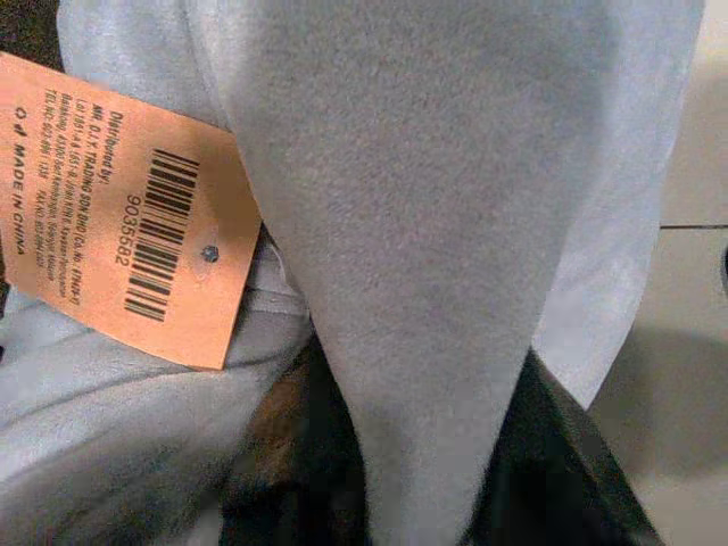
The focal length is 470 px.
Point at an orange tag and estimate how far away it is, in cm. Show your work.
Pixel: (137, 223)
Endpoints: (73, 317), (149, 104)
Apparent span = sqrt((149 - 73)^2 + (317 - 104)^2) = 226 px
True span: about 4.3 cm
Depth = focal length * true span / apparent span = 470 * 4.3 / 226 = 8.9 cm
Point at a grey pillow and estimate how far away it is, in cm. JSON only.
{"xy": [431, 228], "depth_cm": 5.6}
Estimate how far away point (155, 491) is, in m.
0.077
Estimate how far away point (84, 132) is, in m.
0.082
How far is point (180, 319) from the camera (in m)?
0.087
